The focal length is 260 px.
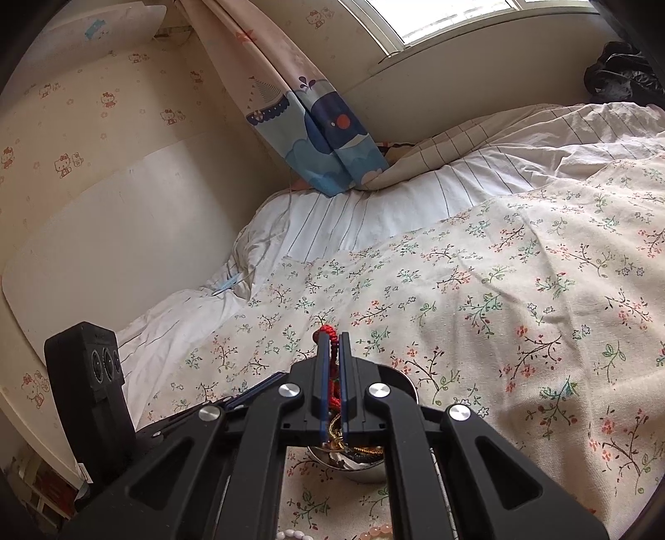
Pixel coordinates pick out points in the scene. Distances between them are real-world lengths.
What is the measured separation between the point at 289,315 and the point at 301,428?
1.290 ft

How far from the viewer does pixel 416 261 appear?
0.39 meters

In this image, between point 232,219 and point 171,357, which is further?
point 232,219

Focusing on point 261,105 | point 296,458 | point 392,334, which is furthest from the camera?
point 261,105

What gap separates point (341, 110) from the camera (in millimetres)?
779

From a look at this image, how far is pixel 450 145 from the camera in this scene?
64.0cm

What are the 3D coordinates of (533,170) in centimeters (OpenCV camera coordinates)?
(40.7, -22.1, 36.7)

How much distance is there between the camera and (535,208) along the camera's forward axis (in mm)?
277

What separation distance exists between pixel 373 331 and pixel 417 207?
381mm

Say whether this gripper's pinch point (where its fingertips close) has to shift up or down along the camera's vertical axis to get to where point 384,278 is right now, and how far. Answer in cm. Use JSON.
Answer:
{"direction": "up", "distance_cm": 3.7}

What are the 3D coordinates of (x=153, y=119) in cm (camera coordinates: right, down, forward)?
(-77.4, -68.7, 72.6)

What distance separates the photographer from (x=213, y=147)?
3.128ft

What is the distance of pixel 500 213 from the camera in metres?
0.33

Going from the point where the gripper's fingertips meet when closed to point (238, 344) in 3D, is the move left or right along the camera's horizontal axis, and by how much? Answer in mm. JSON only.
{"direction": "left", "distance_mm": 184}

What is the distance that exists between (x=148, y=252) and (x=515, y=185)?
104.0 centimetres

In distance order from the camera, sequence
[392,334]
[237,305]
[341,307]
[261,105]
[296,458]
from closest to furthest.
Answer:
1. [296,458]
2. [392,334]
3. [341,307]
4. [237,305]
5. [261,105]

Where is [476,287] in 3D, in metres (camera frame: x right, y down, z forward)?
(0.152, 0.009, 0.244)

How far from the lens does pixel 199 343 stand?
17.67 inches

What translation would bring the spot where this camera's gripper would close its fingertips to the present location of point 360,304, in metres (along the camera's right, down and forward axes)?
(0.037, 0.000, 0.235)

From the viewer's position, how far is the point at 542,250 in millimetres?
212

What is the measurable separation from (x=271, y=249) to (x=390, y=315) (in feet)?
1.58

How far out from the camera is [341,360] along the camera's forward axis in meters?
0.10

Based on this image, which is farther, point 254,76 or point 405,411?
point 254,76

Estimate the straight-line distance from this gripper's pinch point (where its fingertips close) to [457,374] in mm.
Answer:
135

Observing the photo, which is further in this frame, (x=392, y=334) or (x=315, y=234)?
(x=315, y=234)

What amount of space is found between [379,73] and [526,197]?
78.9cm

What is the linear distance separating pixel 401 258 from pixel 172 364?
18.12 inches
